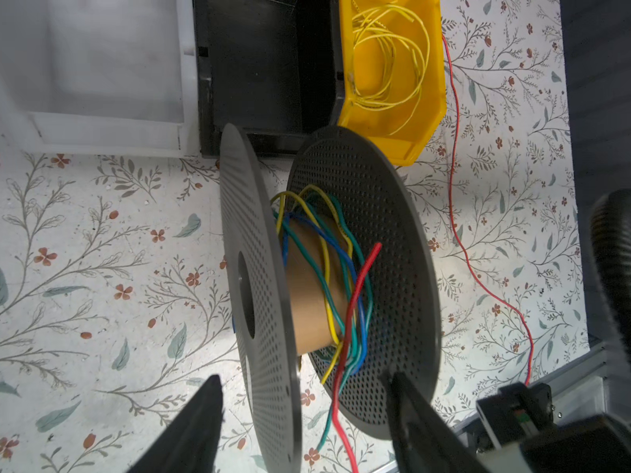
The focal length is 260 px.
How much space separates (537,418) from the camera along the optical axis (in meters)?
0.141

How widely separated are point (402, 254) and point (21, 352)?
0.972ft

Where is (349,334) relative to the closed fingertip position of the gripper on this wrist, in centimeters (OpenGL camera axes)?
(2.3, 0.2, -5.0)

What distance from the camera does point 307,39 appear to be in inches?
10.79

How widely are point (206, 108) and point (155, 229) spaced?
0.376 feet

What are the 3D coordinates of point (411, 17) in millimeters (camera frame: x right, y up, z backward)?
(90, 193, -254)

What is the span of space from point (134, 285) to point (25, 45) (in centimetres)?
18.1

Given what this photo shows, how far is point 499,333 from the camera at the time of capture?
1.429ft

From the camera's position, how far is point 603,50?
0.527 m

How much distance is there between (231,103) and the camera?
26.6 cm

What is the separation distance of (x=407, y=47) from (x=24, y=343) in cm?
43.9

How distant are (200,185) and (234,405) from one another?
21.2 cm

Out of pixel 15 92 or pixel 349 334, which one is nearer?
pixel 349 334

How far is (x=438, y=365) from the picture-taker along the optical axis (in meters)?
0.114

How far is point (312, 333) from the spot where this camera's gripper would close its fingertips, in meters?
0.059

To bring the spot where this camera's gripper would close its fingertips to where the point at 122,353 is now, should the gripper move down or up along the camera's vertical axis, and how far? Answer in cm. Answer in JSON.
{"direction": "down", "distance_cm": 4.6}

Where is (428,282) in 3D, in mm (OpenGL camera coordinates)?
(47, -18, -112)

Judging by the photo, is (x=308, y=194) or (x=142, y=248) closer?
(x=308, y=194)

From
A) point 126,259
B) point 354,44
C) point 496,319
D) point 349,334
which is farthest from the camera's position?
point 496,319

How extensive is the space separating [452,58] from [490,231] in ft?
0.824

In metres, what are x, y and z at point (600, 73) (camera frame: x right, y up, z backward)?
(0.547, 0.293, -0.534)

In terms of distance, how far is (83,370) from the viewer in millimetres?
217

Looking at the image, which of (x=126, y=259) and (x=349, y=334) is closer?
(x=349, y=334)

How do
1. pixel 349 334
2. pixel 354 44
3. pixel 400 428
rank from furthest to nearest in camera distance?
pixel 354 44 > pixel 349 334 > pixel 400 428

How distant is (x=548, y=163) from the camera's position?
1.621 feet

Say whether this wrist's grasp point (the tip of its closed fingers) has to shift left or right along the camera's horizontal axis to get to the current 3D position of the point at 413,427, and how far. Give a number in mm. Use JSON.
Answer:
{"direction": "right", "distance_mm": 32}

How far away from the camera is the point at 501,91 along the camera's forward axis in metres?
0.445
